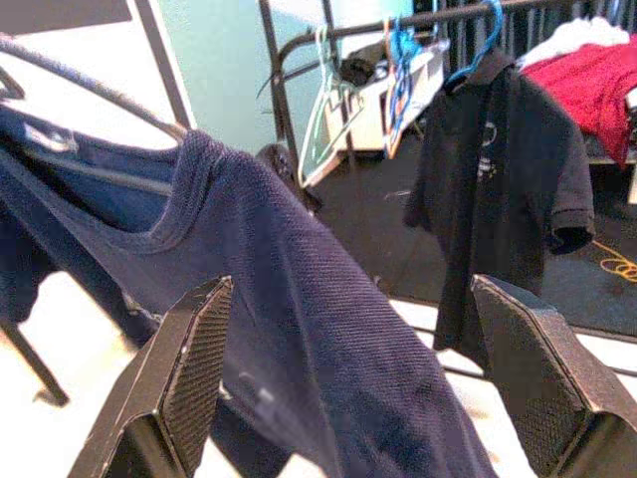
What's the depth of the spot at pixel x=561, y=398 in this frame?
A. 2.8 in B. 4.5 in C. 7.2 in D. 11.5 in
A
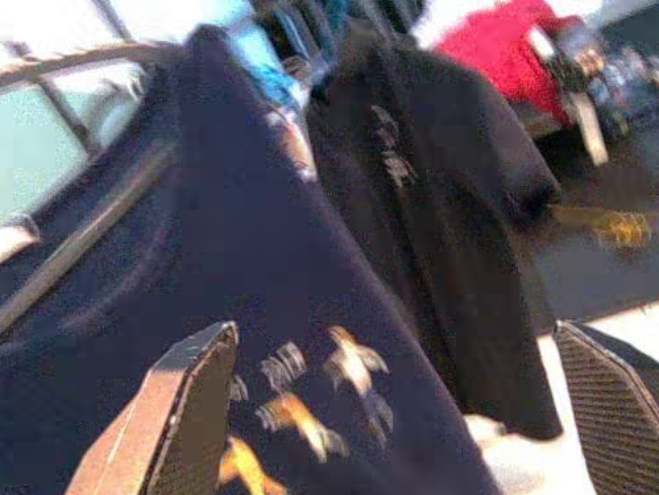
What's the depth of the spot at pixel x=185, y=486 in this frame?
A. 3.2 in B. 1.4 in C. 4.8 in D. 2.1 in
A
